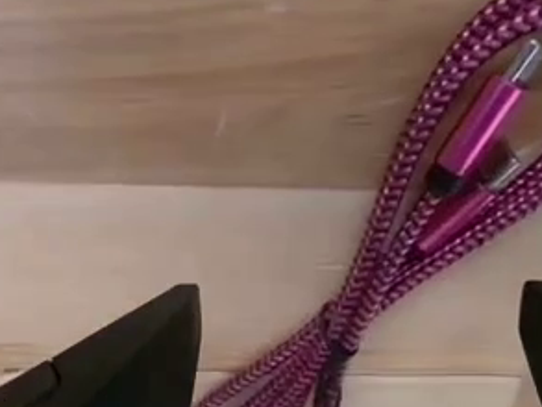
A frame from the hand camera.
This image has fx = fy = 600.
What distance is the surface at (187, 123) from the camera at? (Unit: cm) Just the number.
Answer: 12
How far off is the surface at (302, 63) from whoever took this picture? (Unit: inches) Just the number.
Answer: 4
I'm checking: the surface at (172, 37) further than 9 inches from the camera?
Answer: no
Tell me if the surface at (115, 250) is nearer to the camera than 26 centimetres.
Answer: yes
